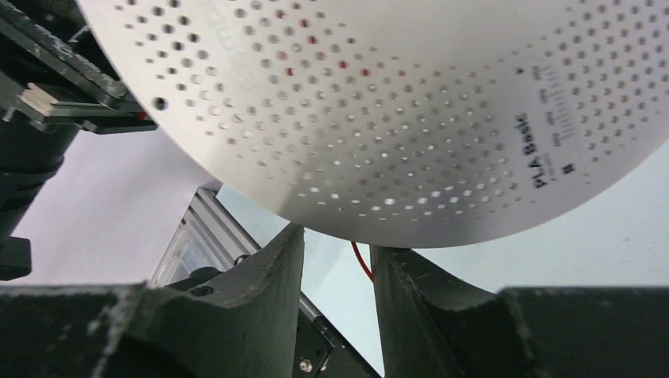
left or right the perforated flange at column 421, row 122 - right
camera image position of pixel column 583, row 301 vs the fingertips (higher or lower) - lower
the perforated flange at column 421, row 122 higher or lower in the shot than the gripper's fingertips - higher
